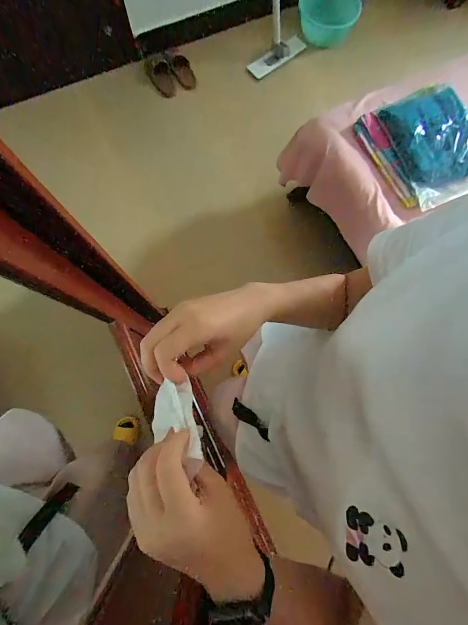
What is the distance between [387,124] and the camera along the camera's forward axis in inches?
36.65

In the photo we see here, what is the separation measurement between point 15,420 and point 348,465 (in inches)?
28.73

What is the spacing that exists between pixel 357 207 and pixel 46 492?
111.6 cm

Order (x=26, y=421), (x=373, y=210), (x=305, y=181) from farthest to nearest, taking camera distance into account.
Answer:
(x=305, y=181), (x=373, y=210), (x=26, y=421)

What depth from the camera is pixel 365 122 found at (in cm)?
94.1

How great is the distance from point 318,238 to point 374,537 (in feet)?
3.442

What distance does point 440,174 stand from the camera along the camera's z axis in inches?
36.04

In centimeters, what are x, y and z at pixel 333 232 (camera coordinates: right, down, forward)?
(36.4, -29.2, 113.7)

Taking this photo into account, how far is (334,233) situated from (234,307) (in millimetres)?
972

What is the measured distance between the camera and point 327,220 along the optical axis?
43.87 inches

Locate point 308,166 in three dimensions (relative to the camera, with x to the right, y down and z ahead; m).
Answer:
(0.293, -0.573, 1.214)

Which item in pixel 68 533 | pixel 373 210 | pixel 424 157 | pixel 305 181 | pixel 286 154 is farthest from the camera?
pixel 305 181

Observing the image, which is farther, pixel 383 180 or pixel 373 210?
pixel 373 210

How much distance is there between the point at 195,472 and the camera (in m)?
0.227

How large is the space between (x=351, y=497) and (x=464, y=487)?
0.089m

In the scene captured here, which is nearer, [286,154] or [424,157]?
[424,157]

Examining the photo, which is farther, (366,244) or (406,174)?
(366,244)

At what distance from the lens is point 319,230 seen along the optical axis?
3.744ft

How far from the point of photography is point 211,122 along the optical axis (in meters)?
1.087

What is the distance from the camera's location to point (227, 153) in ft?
4.389

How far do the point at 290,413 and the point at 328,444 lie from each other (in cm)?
9.3

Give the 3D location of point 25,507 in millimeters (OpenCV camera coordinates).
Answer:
(-334, 311, 494)

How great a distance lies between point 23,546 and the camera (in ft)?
1.489
